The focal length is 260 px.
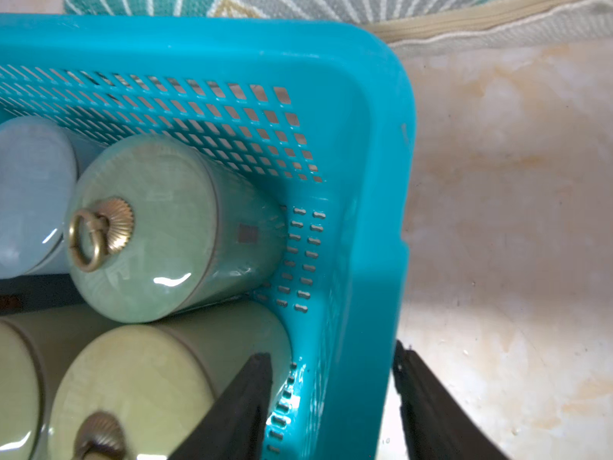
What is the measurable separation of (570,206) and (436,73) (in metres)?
0.118

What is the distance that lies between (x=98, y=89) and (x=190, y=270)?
0.324ft

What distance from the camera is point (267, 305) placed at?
190 mm

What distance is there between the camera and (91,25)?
0.112 meters

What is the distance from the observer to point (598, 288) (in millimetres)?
135

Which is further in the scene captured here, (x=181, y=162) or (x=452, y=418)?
(x=181, y=162)

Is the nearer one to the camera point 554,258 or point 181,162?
point 181,162

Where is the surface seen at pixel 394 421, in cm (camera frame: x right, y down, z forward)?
(5.6, 11.4, 16.0)

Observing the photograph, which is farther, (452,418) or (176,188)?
(176,188)

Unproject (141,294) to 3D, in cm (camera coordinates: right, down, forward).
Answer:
(-6.9, 2.5, 11.5)

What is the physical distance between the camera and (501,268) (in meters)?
0.151

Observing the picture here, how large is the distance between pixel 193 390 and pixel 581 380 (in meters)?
0.203

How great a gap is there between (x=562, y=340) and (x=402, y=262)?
146 mm

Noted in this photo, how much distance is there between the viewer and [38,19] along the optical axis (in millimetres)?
119

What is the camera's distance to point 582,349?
135 mm

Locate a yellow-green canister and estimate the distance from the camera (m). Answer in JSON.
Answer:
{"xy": [139, 382], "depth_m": 0.108}

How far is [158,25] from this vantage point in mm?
105

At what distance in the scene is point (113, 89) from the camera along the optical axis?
0.132m
